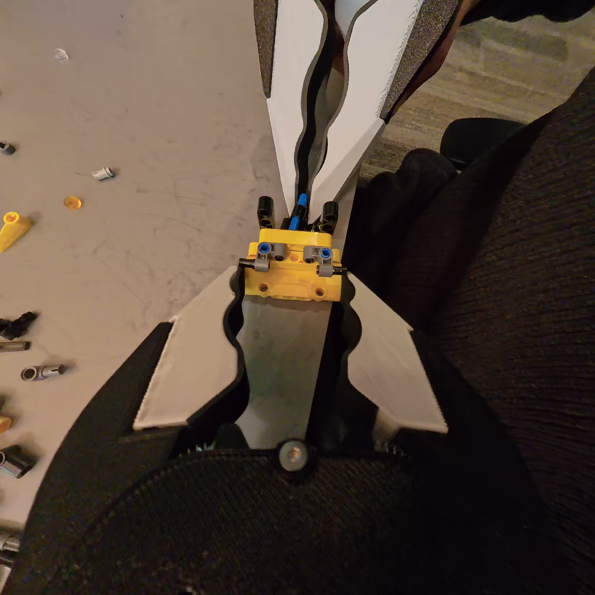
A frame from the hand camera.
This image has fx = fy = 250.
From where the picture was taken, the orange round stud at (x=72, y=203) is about 15.0 centimetres away.
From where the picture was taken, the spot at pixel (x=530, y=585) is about 3.7 centimetres away.
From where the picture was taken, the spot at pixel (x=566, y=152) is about 12.0 centimetres away.
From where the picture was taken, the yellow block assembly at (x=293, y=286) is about 13.9 centimetres away.
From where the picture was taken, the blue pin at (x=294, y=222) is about 14.1 centimetres away.
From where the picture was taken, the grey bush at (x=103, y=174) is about 15.3 centimetres away.
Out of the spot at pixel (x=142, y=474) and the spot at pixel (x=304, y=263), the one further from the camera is the spot at pixel (x=304, y=263).
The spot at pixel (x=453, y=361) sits 14.7 centimetres from the camera.
